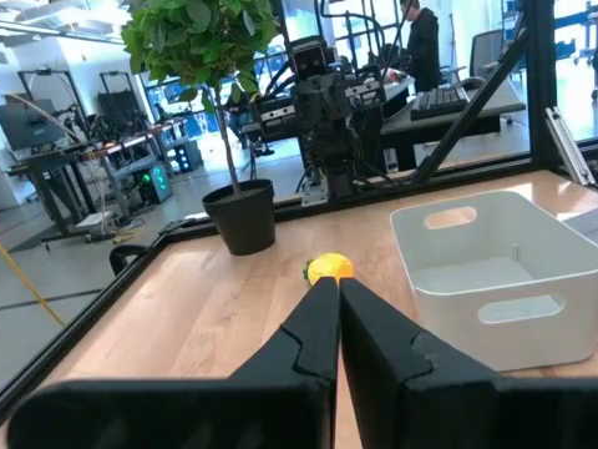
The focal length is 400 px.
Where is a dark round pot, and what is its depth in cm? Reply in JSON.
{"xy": [243, 217], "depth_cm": 62.9}
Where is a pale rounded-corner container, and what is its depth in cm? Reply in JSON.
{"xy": [506, 272], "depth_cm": 43.8}
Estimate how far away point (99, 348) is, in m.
0.49
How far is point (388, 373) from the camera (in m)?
0.07
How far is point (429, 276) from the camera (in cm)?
46.9
